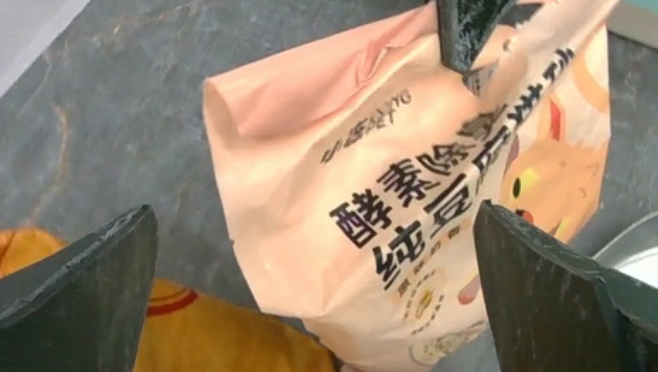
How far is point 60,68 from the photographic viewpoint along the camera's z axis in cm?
56.1

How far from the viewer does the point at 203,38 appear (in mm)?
544

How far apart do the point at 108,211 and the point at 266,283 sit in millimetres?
304

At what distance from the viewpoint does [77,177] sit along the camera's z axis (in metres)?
0.520

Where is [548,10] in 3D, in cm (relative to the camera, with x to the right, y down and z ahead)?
(11.6, -9.3, 31.7)

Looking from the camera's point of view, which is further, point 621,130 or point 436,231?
point 621,130

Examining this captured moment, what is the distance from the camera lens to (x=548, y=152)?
341mm

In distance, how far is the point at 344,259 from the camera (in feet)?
0.830

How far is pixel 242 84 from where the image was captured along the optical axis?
212 mm

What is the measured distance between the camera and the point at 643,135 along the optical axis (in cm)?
44.8

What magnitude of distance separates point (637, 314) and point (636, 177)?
39.7 centimetres

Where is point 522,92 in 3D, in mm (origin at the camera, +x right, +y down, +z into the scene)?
(95, -46, 297)

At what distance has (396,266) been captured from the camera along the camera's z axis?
0.267 metres

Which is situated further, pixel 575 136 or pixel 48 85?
pixel 48 85

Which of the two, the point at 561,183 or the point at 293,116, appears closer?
the point at 293,116

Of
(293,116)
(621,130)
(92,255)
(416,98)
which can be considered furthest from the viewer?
(621,130)

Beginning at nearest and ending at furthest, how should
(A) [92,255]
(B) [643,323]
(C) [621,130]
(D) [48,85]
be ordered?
(B) [643,323] < (A) [92,255] < (C) [621,130] < (D) [48,85]

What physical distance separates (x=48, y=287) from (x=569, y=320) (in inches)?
3.19

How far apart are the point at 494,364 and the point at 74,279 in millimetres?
367

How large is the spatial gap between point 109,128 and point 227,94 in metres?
0.358

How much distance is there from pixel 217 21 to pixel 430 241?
0.353 metres

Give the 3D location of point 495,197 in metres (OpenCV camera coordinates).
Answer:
(0.087, 0.006, 0.320)

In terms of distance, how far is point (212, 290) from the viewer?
0.468 m
